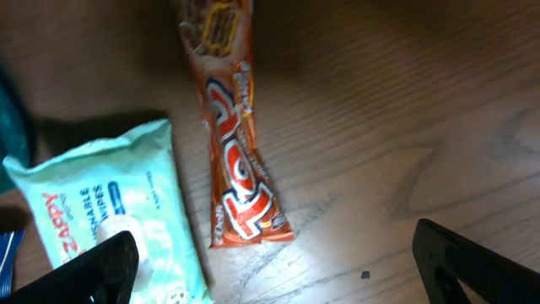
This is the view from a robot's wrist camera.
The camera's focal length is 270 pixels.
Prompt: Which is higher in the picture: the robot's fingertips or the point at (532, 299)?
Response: the robot's fingertips

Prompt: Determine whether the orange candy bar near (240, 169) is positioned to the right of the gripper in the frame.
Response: no

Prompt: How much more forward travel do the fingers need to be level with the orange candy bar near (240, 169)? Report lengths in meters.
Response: 0.057 m

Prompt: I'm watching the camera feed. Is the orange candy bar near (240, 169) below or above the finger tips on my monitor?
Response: above

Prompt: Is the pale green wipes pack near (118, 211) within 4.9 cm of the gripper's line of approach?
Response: no

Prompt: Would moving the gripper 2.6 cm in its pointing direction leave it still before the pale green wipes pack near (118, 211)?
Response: yes

